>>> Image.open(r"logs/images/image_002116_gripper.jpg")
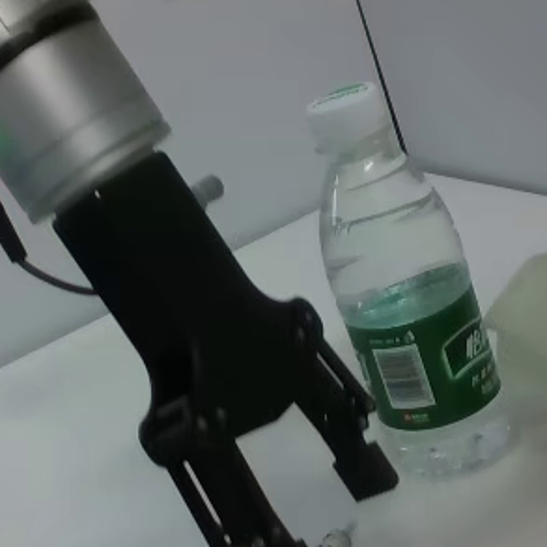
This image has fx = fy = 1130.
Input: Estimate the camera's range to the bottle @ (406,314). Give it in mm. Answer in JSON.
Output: {"result_mm": 483}
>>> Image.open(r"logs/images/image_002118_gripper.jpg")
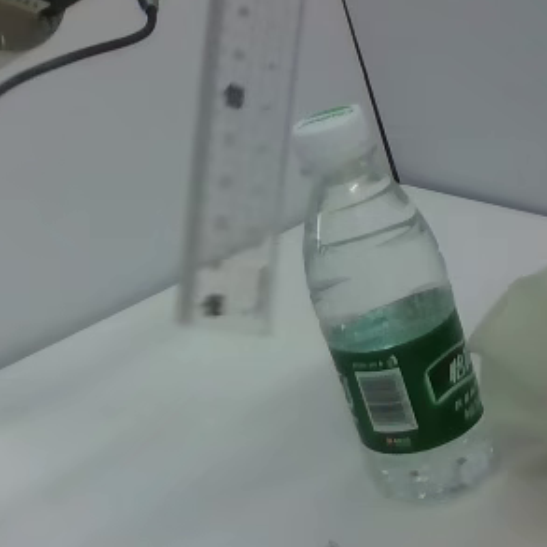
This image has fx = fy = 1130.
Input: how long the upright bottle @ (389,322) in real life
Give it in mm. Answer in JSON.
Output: {"result_mm": 179}
